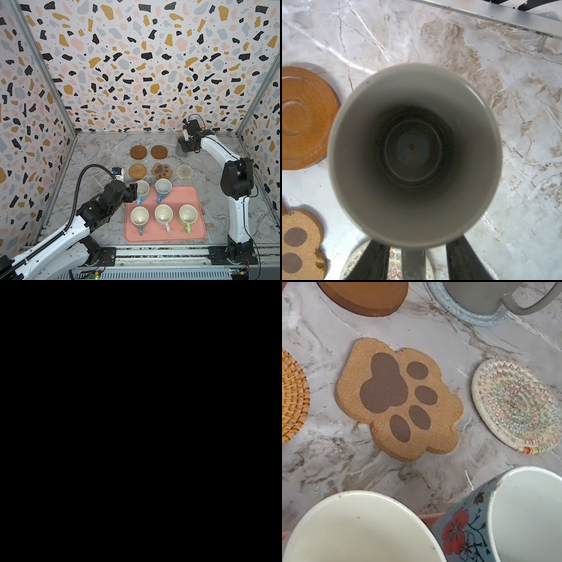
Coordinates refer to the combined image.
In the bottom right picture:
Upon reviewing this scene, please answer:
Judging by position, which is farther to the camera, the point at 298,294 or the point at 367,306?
the point at 367,306

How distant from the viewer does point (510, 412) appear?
429mm

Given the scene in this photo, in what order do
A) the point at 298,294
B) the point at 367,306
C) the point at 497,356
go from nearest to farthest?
the point at 298,294
the point at 367,306
the point at 497,356

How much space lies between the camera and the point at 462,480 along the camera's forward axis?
0.365 meters

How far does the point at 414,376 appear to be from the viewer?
0.383 m

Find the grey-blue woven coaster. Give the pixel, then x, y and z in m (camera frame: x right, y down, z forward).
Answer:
(436,292), at (0.010, -0.136, 0.465)

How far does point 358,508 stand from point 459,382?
0.254 m

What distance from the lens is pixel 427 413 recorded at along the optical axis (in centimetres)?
37.1

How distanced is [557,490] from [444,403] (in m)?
0.151

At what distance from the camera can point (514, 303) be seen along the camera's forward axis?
46.1 cm

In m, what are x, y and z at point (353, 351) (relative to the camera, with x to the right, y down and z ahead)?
(-0.065, -0.060, 0.358)

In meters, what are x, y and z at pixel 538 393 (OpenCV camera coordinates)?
(0.115, -0.028, 0.466)

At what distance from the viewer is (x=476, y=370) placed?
431 millimetres

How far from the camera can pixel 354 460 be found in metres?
0.314

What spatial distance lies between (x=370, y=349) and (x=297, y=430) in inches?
4.50

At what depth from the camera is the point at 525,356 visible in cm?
50.1

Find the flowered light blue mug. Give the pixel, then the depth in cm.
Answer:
(543, 545), 27.3 cm

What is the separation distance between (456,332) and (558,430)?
0.463 ft
